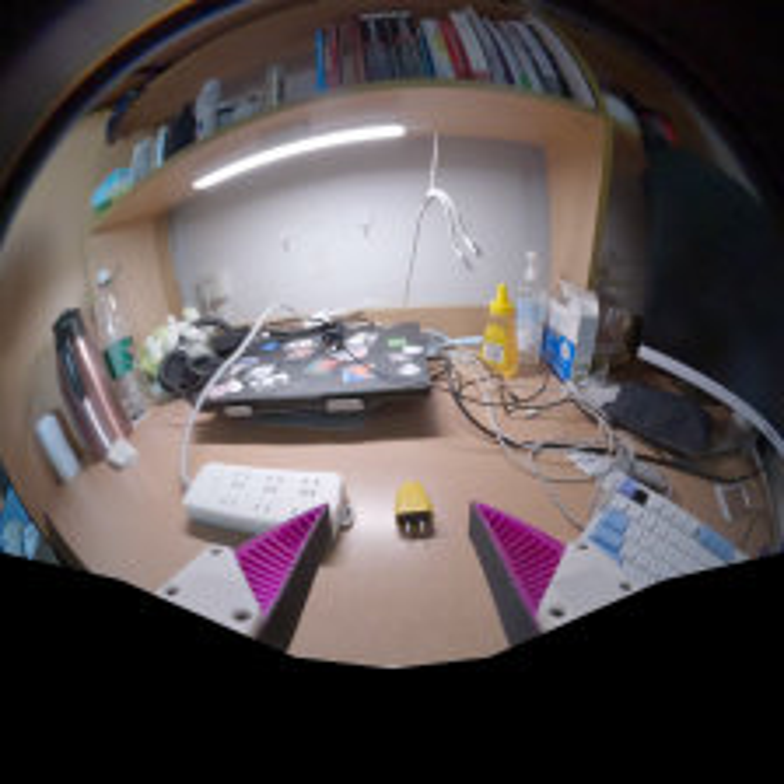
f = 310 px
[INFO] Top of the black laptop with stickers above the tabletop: 0.06m
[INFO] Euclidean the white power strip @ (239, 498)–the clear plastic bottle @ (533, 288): 0.54m
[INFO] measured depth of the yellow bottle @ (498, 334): 0.46m
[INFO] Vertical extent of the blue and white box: 0.14m
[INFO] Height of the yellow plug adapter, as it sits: 0.03m
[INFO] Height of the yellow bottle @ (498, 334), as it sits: 0.14m
